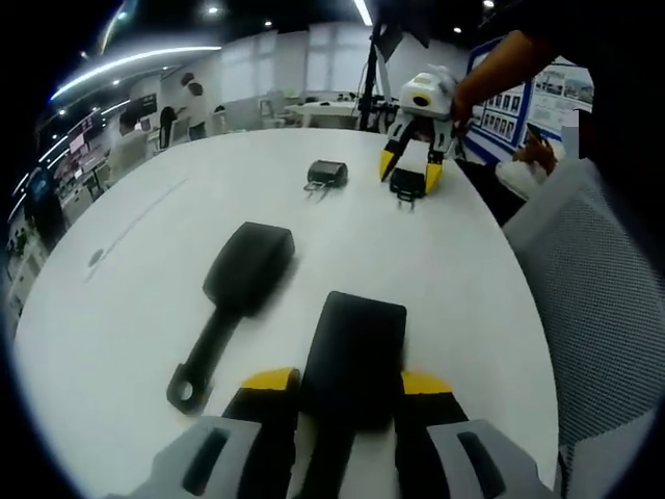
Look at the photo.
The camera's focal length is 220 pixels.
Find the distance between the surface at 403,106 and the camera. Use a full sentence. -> In this image, the depth of the surface at 403,106 is roughly 0.259 meters.
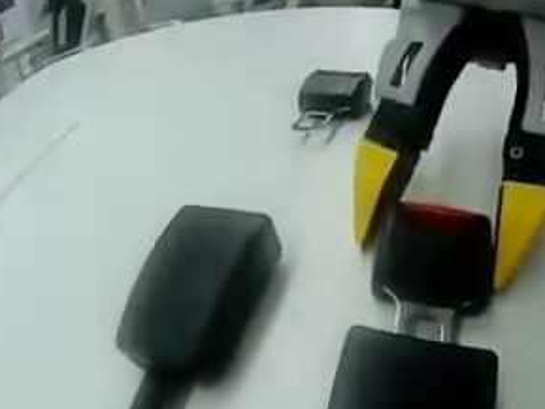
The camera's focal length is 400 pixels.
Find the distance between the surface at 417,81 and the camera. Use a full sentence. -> In this image, the depth of the surface at 417,81 is roughly 0.175 meters.
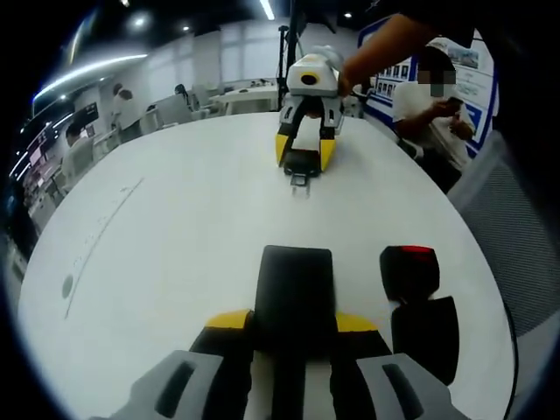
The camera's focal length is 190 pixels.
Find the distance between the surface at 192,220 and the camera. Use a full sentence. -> In this image, the depth of the surface at 192,220 is roughly 0.197 meters.
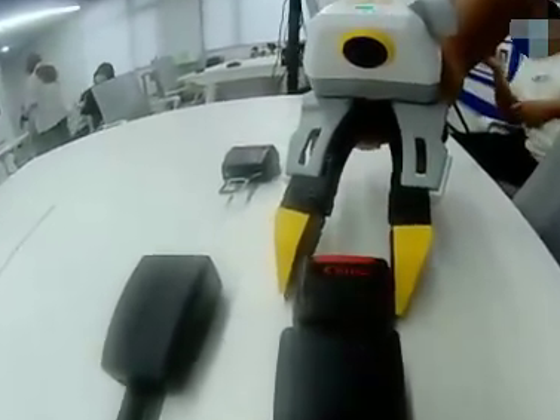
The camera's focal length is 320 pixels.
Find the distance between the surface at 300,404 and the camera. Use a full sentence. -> In this image, the depth of the surface at 300,404 is roughly 0.091 meters.
